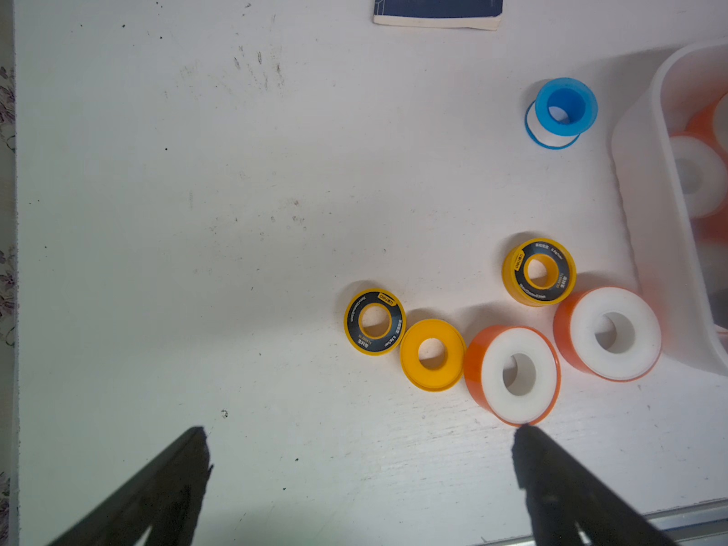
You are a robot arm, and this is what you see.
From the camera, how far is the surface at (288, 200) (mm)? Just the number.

304

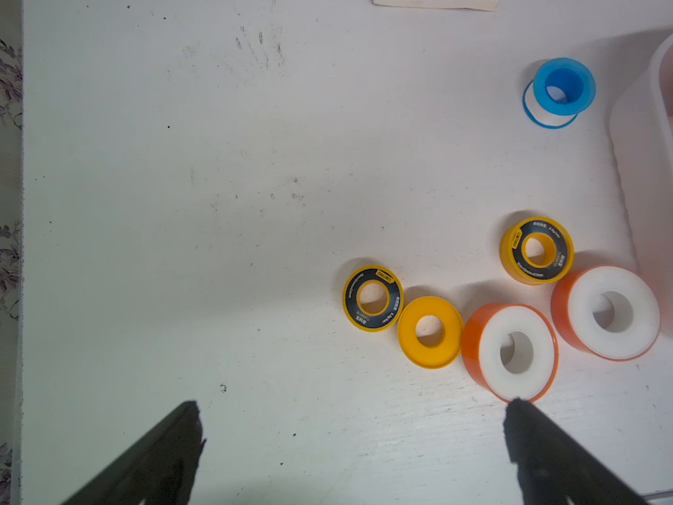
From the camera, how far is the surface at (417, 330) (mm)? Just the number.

271

